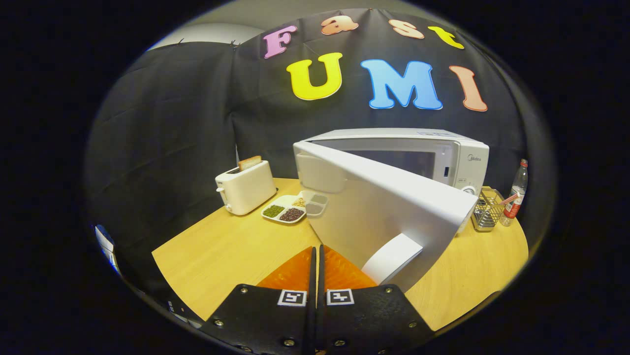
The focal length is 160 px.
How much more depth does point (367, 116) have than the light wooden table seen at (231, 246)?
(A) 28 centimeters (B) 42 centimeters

(A)

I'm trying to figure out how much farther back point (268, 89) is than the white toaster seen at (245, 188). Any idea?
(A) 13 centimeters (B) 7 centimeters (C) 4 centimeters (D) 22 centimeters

(D)

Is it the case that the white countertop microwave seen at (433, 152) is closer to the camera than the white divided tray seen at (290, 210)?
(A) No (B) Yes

(B)

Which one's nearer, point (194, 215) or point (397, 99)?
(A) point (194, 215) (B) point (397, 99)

(B)

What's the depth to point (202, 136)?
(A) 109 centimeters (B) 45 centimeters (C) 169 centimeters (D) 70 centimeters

(D)

